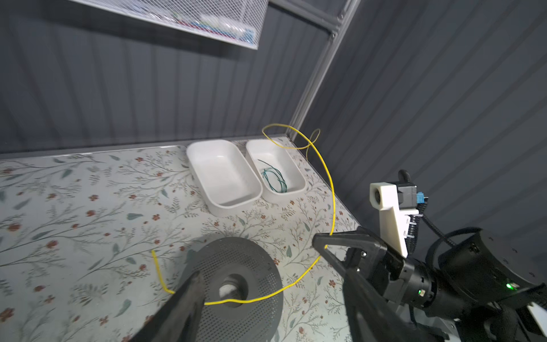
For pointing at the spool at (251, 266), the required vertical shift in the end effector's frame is down.
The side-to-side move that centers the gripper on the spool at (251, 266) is 43 millimeters to the left.
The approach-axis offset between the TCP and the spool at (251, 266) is 215 millimeters.
